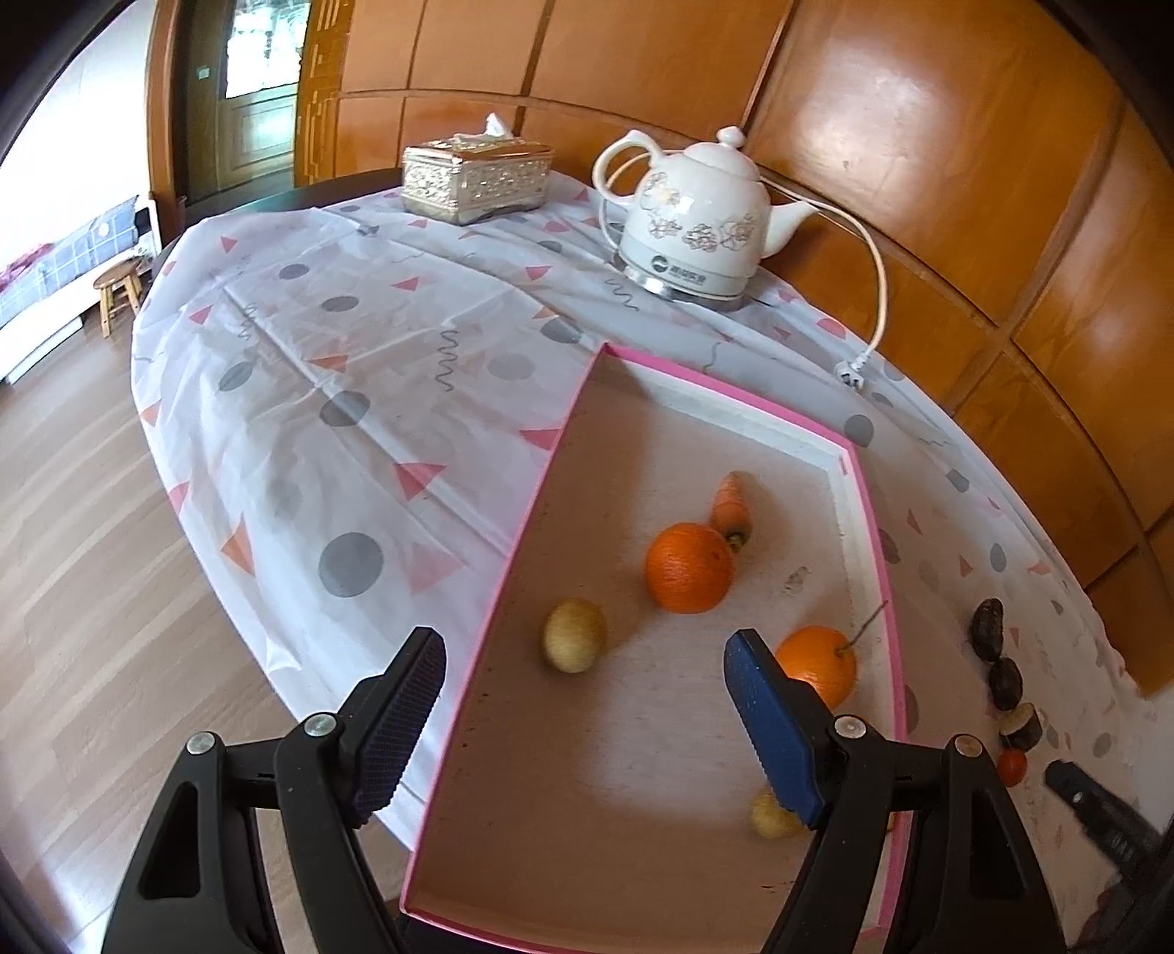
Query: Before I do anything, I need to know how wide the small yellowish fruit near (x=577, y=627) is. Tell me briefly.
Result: The small yellowish fruit near (x=577, y=627): about 2.3 cm.
